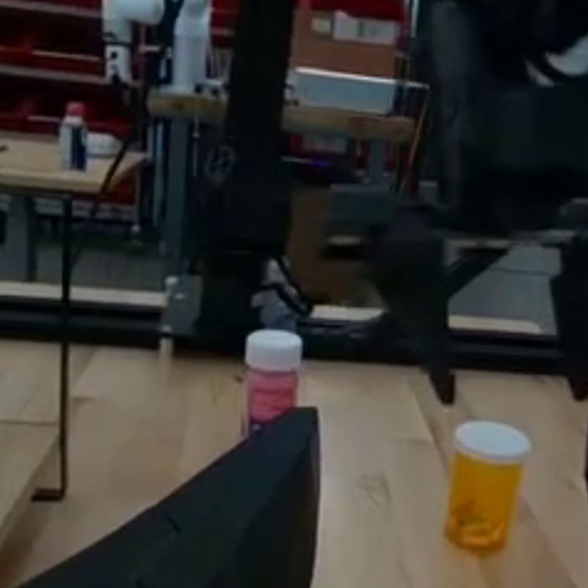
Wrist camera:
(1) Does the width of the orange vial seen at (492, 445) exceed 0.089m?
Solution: no
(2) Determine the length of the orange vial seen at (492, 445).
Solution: 0.075m
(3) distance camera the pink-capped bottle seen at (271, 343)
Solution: 0.560m
